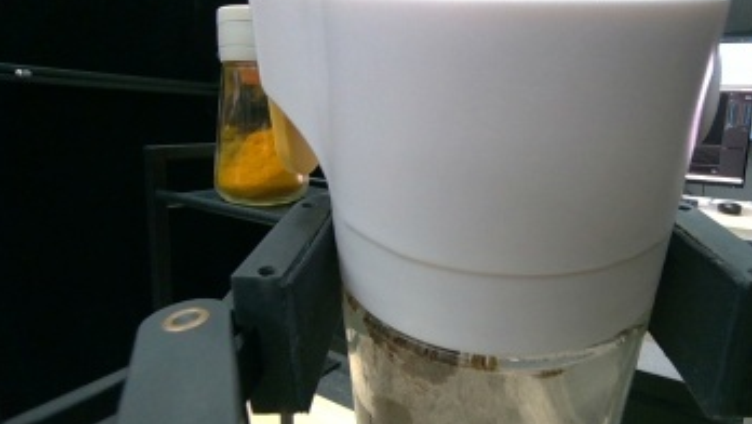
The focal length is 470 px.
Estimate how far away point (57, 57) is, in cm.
95.2
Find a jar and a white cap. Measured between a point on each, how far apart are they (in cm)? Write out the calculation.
Jar: at (256, 180), depth ≈ 31.1 cm
White cap: at (234, 14), depth ≈ 29.7 cm
Offset in the image plane ≈ 10.6 cm
Depth offset = 31.1 - 29.7 = 1.4 cm
Distance = sqrt(offset in the image plane^2 + depth offset^2) = sqrt(10.6^2 + 1.4^2) = 10.7 cm
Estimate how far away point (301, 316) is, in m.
0.07
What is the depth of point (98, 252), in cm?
105.3
